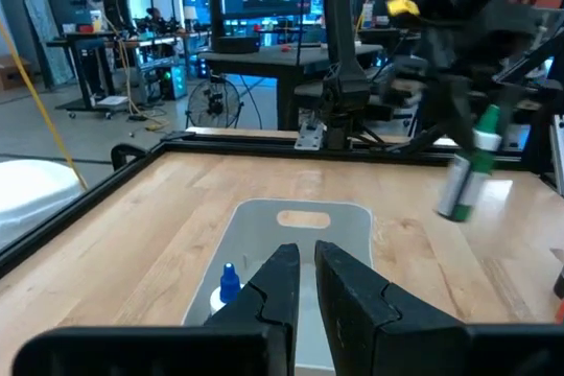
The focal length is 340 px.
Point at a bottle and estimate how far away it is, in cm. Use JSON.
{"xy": [471, 167], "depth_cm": 32.6}
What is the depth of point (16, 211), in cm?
103.0
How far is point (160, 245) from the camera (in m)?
0.43
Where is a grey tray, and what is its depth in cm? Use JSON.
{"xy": [255, 234], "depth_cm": 37.7}
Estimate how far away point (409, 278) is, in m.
0.37
